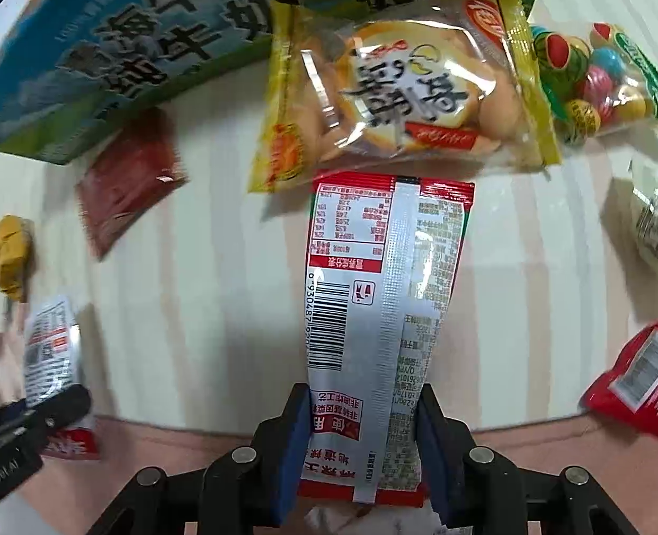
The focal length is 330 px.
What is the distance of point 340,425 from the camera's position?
105mm

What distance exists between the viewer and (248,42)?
160mm

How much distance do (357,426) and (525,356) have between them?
92 millimetres

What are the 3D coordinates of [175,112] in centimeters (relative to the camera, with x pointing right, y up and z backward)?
(-10.1, 10.3, -18.0)

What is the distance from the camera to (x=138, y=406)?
0.19 metres

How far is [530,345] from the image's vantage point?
13.5 cm

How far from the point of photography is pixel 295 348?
0.16 meters

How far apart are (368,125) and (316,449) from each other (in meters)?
0.13

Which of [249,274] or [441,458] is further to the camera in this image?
[249,274]

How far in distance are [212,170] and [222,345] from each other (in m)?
0.10

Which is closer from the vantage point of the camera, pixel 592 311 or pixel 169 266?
pixel 592 311

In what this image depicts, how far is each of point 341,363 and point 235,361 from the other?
0.09 m

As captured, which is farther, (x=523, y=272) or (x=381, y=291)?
(x=523, y=272)

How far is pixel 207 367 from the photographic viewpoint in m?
0.17

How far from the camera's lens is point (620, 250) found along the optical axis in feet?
0.41

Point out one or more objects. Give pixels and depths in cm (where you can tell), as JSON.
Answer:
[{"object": "yellow biscuit bag", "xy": [401, 97], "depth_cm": 12.3}, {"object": "long red-and-silver packet", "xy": [385, 288], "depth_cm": 9.9}, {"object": "striped tablecloth", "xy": [215, 288], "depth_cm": 17.2}, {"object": "red triangular pouch", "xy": [650, 394]}]

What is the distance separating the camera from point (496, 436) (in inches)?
5.30

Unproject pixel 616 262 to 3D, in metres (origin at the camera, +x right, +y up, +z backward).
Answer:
(0.150, 0.008, -0.124)
